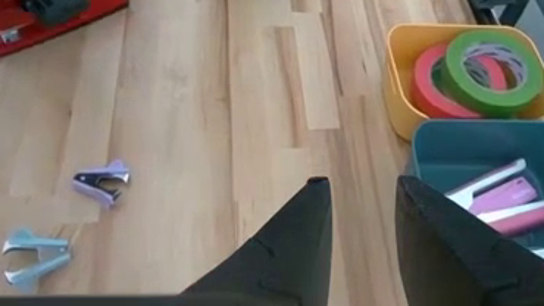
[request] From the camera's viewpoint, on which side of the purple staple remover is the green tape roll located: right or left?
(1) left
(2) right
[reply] 2
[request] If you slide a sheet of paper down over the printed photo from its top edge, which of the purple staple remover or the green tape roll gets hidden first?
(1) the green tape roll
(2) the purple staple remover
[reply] 1
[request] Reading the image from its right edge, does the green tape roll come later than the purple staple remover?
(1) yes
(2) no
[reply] 2
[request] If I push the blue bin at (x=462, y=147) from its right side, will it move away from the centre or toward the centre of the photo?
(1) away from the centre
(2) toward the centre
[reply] 2
